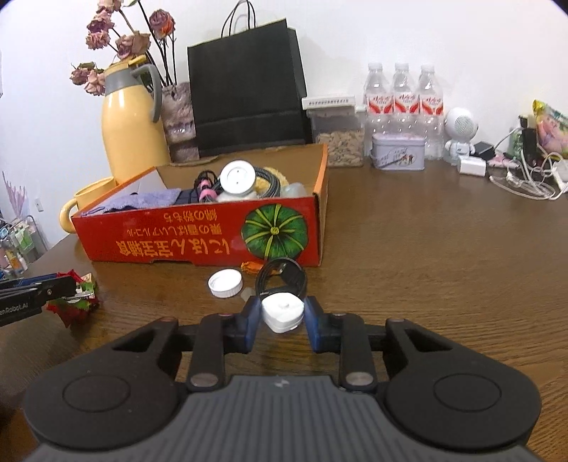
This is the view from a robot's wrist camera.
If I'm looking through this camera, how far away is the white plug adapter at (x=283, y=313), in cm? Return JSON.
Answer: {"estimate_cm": 12.9}
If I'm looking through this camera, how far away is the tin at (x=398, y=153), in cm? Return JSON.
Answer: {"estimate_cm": 45.6}
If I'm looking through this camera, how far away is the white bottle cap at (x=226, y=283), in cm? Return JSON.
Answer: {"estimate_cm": 22.2}
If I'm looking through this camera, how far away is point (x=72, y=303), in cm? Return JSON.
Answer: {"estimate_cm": 18.8}
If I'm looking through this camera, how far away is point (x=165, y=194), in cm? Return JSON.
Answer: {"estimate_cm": 36.1}
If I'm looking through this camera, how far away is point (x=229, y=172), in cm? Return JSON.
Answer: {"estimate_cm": 28.7}
